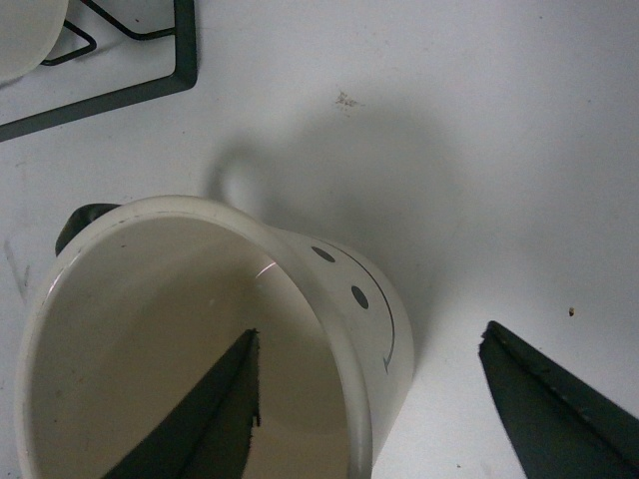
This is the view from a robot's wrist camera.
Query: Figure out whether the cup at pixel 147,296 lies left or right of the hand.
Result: Left.
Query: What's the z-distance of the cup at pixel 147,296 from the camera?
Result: 130 millimetres.
